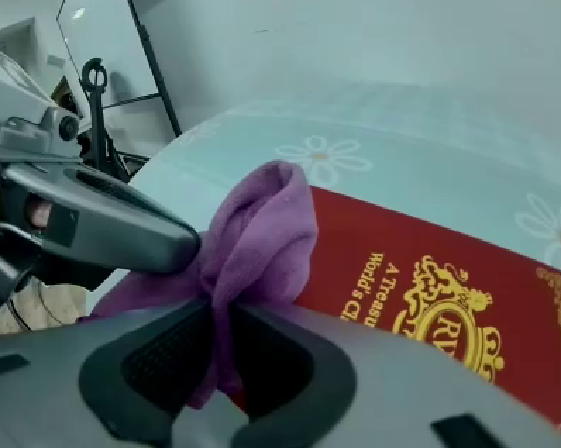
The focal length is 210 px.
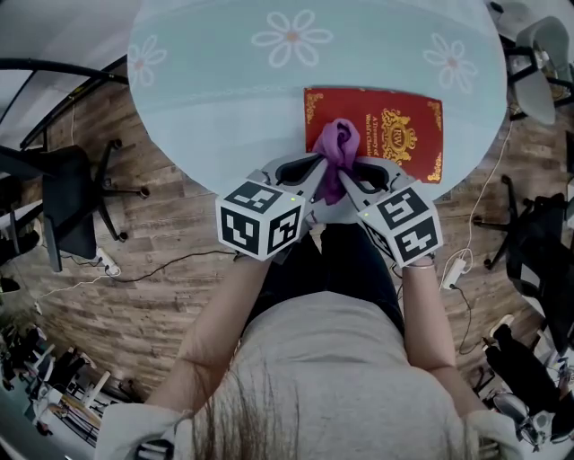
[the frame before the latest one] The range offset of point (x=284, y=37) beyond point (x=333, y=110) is 15.4 centimetres.
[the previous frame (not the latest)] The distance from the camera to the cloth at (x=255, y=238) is 10.9 centimetres.
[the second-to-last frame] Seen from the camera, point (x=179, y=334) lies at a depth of 7.3 centimetres.
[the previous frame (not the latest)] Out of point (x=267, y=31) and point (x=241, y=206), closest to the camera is point (x=241, y=206).
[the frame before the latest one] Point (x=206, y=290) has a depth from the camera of 10.6 centimetres.
